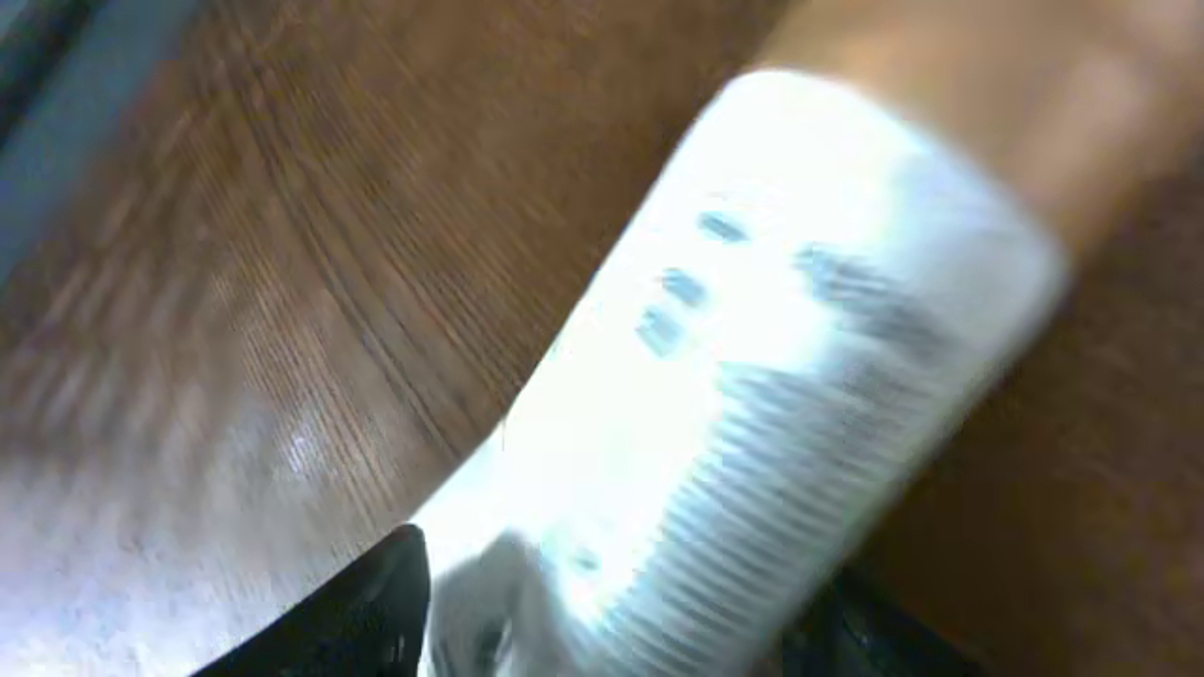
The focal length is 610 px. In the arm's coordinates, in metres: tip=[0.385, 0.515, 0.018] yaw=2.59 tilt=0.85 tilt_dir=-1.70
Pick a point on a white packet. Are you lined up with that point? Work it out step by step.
White packet: at (753, 358)
Where the gripper would land if it went straight down: (595, 560)
Offset right in the image ≈ 0.032 m
Offset up in the image ≈ 0.021 m
Image right, in the arm's axes = (cos(yaw), sin(yaw)) = (cos(2.59), sin(2.59)) = (-0.852, 0.524)
Image up, in the arm's axes = (-sin(yaw), cos(yaw)) = (-0.524, -0.852)
Move = offset right * image right + offset up * image up = 0.032 * (-0.852, 0.524) + 0.021 * (-0.524, -0.852) = (-0.038, -0.001) m
Target = tip + move = (0.385, 0.515) + (-0.038, -0.001) = (0.347, 0.514) m
Length of the move = sqrt((-0.038)^2 + (-0.001)^2) = 0.038 m
Lined up (within 0.02 m)? 0.038 >= 0.02, so no
